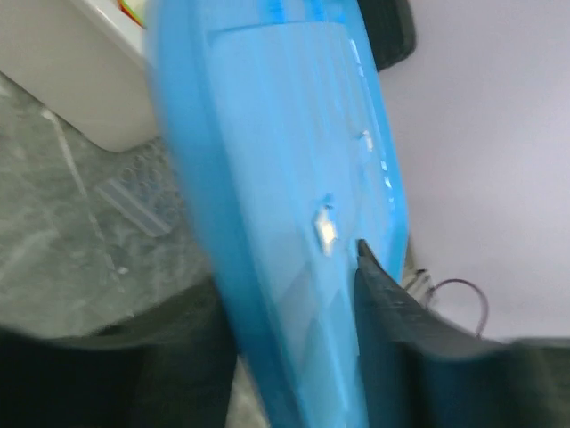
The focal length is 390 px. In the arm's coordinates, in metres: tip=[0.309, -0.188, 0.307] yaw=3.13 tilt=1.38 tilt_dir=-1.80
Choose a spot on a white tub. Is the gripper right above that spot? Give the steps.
White tub: at (61, 45)
Spot straight below the gripper: (53, 319)
Gap right in the image ≈ -0.072 m (measured parallel to the ground, though from here the point appears right of the landing spot)
Gap up in the image ≈ 0.173 m
Image right, in the arm's axes = (cos(yaw), sin(yaw)) = (cos(3.13), sin(3.13)) = (-1.000, 0.012)
Image up, in the arm's axes = (-sin(yaw), cos(yaw)) = (-0.012, -1.000)
Move = gap right · image right + gap up · image up = -0.072 · (-1.000, 0.012) + 0.173 · (-0.012, -1.000) = (0.070, -0.174) m
New position = tip + move = (0.309, -0.188) + (0.070, -0.174) = (0.379, -0.362) m
Length of the move = √(0.070² + (-0.174)²) = 0.188 m
Lined up (within 0.02 m)? 0.188 ≥ 0.02, so no
